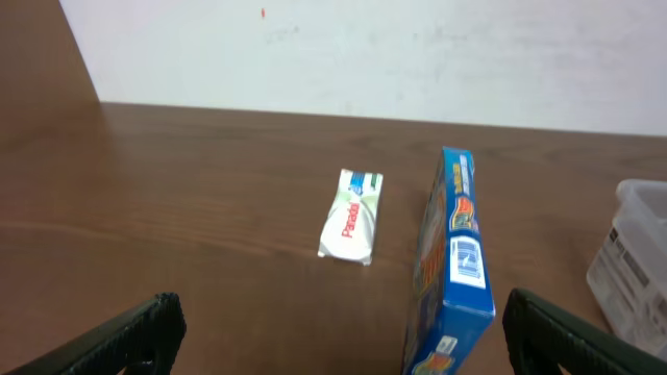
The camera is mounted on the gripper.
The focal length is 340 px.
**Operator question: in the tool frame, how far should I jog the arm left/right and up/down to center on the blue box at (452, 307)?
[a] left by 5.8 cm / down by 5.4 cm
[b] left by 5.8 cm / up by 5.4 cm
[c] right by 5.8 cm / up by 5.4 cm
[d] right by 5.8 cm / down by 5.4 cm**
[d]

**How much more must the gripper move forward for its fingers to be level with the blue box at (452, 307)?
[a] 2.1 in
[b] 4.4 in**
[a]

